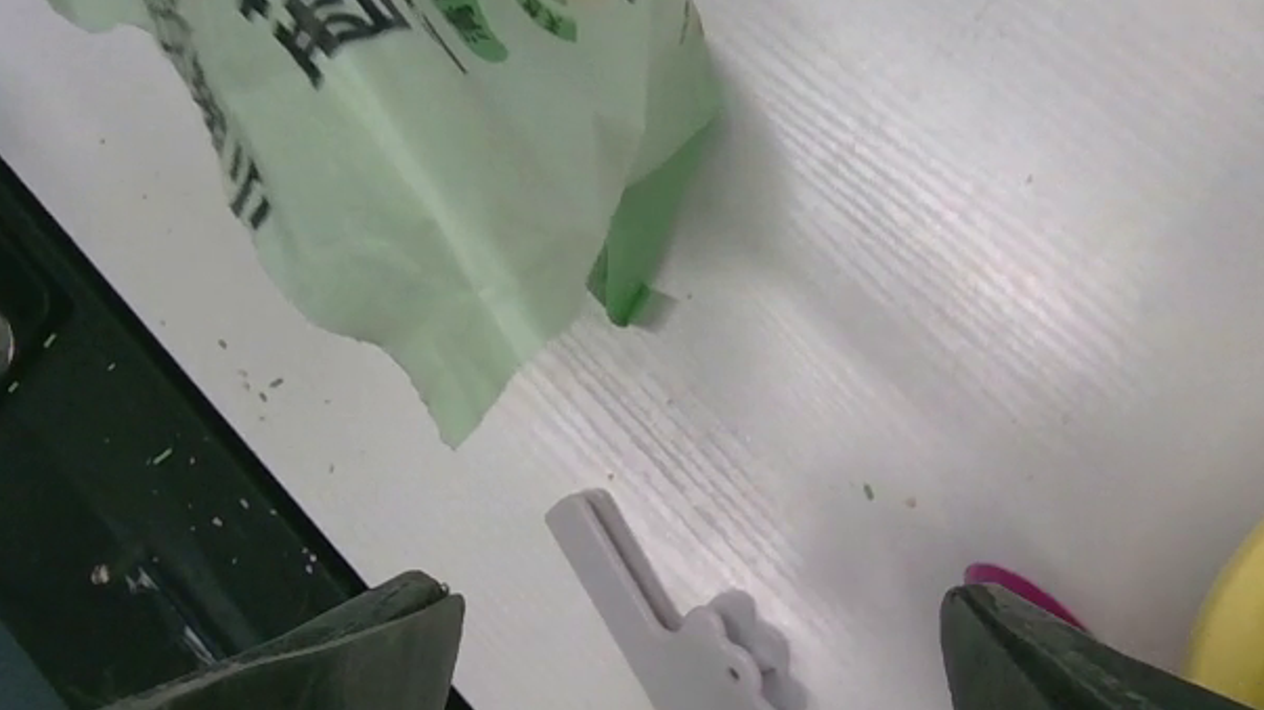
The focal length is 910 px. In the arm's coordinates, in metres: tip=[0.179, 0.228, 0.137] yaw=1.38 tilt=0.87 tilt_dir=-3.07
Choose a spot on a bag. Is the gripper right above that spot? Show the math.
Bag: pixel (376, 149)
Going straight down, the gripper lands at: (836, 522)
Error right in the picture ≈ -0.033 m
Error up in the picture ≈ 0.063 m
Picture right, in the arm's axes = (cos(yaw), sin(yaw)) = (cos(1.38), sin(1.38)) = (0.190, 0.982)
Picture up, in the arm's axes = (-sin(yaw), cos(yaw)) = (-0.982, 0.190)
Move = error right * picture right + error up * picture up = -0.033 * (0.190, 0.982) + 0.063 * (-0.982, 0.190) = (-0.068, -0.020) m
New position = tip + move = (0.179, 0.228) + (-0.068, -0.020) = (0.111, 0.208) m
Length of the move = sqrt((-0.068)^2 + (-0.020)^2) = 0.071 m
Lined up (within 0.02 m)? 0.071 >= 0.02, so no
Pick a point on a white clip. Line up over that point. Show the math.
White clip: pixel (703, 656)
Going straight down, the gripper lands at: (836, 522)
Error right in the picture ≈ -0.041 m
Error up in the picture ≈ -0.044 m
Picture right, in the arm's axes = (cos(yaw), sin(yaw)) = (cos(1.38), sin(1.38)) = (0.190, 0.982)
Picture up, in the arm's axes = (-sin(yaw), cos(yaw)) = (-0.982, 0.190)
Move = error right * picture right + error up * picture up = -0.041 * (0.190, 0.982) + (-0.044) * (-0.982, 0.190) = (0.035, -0.049) m
New position = tip + move = (0.179, 0.228) + (0.035, -0.049) = (0.214, 0.179) m
Length of the move = sqrt(0.035^2 + (-0.049)^2) = 0.060 m
Already lined up (within 0.02 m)? 0.060 >= 0.02, so no
